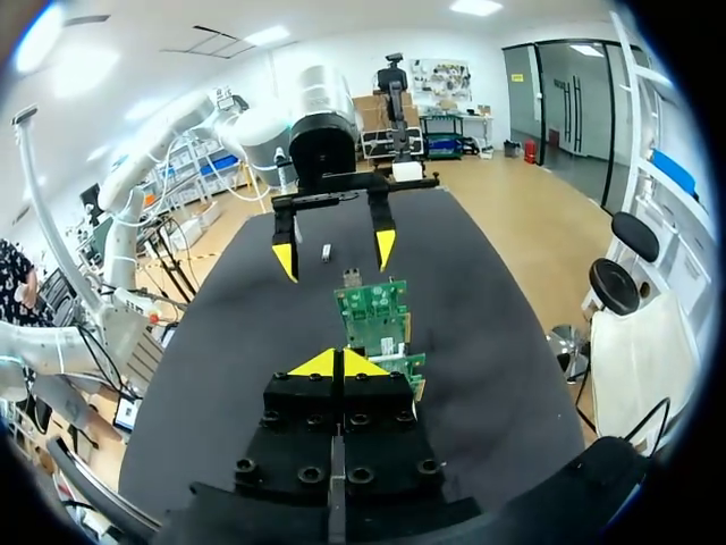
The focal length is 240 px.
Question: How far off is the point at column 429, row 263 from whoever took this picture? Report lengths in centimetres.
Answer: 43.8 cm

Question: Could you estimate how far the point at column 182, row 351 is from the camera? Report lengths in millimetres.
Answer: 358 mm

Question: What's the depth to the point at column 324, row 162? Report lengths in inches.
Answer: 9.4 in

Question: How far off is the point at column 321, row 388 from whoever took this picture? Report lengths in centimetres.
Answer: 7.5 cm

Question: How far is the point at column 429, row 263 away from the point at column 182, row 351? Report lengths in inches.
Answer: 20.1 in

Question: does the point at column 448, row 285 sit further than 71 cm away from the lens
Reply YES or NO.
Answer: NO

